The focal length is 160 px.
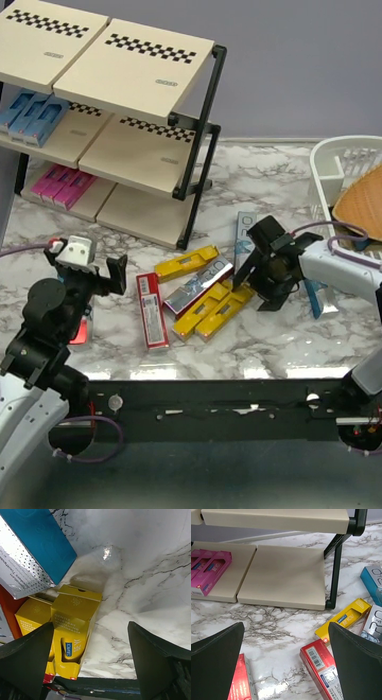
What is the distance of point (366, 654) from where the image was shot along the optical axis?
0.071 meters

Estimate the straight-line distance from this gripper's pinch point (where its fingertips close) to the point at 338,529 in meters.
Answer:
0.176

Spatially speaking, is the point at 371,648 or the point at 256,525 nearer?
the point at 371,648

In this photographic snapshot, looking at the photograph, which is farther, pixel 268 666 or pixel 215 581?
pixel 215 581

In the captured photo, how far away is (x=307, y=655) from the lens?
12.06 inches

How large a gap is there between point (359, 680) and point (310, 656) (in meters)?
0.236

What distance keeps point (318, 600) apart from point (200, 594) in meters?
0.303

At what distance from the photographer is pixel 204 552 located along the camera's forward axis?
1.587ft

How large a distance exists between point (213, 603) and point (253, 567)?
155 mm

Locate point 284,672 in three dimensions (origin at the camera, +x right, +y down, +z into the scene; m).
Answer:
(-0.004, 0.144, 0.325)

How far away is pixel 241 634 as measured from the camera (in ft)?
0.485

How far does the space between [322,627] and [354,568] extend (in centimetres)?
27.5

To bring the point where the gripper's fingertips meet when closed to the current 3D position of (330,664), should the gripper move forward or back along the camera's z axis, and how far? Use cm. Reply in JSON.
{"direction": "forward", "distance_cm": 14.5}

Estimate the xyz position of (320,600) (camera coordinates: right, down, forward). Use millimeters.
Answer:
(88, -11, 395)

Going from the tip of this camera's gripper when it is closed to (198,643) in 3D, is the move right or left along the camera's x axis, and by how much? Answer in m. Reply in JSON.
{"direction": "left", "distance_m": 0.052}

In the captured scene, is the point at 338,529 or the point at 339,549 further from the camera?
the point at 339,549

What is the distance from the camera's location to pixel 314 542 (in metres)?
0.599

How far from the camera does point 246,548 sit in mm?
539

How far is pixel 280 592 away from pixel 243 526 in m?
0.197

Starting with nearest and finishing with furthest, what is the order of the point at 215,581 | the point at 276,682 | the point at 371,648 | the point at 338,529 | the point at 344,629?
the point at 371,648 → the point at 344,629 → the point at 338,529 → the point at 276,682 → the point at 215,581

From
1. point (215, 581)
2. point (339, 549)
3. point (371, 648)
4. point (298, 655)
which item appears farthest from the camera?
point (215, 581)

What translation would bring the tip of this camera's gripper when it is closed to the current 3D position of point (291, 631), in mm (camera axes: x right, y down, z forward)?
(15, 46, 231)

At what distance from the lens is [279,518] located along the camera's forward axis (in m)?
0.233

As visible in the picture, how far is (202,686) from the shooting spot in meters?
0.085

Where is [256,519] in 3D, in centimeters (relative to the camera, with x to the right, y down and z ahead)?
(-4.6, -13.0, 23.9)

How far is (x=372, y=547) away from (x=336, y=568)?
0.305 metres

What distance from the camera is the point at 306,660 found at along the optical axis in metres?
0.309
